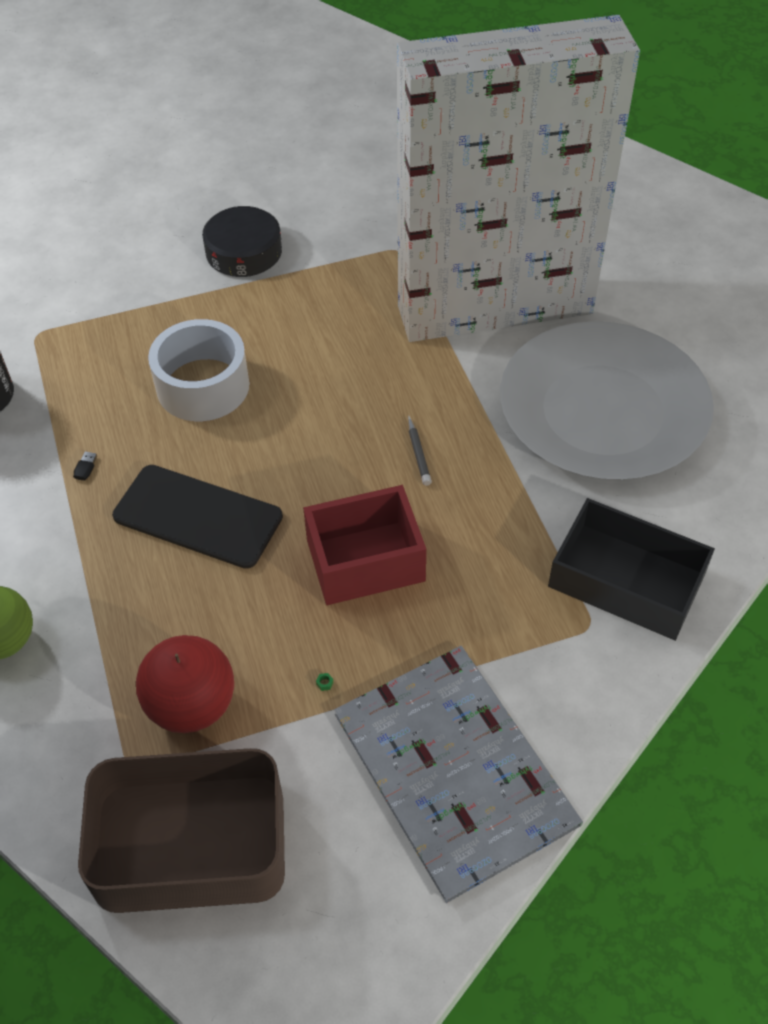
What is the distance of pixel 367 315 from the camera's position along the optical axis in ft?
4.071

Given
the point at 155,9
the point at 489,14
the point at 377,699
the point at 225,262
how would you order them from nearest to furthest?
1. the point at 377,699
2. the point at 225,262
3. the point at 155,9
4. the point at 489,14

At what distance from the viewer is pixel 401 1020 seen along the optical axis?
32.34 inches

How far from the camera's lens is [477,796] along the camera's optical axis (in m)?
0.909

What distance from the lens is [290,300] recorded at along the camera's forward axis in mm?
1256

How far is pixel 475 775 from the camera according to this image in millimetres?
920

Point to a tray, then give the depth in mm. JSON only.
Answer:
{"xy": [630, 568], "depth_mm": 1042}

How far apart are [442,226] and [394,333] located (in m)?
0.154

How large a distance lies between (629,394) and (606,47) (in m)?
0.330

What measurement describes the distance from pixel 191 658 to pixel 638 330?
0.578 meters

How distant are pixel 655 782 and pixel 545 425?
0.815m

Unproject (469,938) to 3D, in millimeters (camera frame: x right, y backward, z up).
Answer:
(62, -855, -311)

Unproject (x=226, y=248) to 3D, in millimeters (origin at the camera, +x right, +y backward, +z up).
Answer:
(-169, -1255, 282)

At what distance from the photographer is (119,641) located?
1.007 m

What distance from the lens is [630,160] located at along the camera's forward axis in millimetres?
1392

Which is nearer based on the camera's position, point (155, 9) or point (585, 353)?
point (585, 353)

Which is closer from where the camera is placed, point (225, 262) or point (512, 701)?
point (512, 701)

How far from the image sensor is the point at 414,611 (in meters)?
1.021
